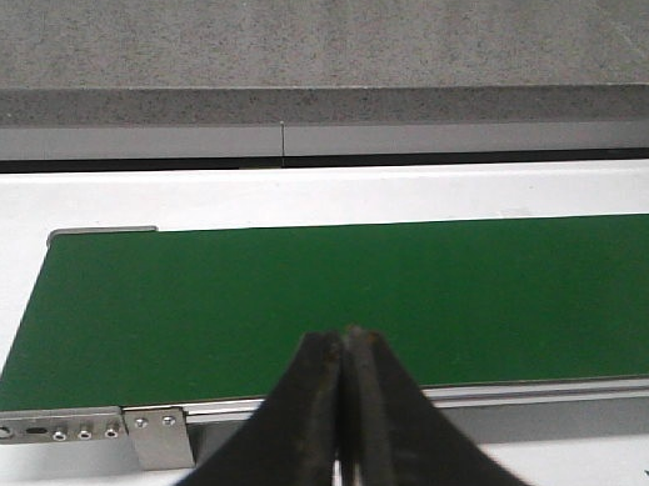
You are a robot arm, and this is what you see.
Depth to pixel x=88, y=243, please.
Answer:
I'd say 0.457 meters.
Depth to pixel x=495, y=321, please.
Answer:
I'd say 0.407 meters.
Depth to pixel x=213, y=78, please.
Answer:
I'd say 0.578 meters.
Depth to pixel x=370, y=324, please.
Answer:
I'd say 0.406 meters.
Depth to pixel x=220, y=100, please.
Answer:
I'd say 0.577 meters.
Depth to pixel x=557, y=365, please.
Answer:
I'd say 0.381 meters.
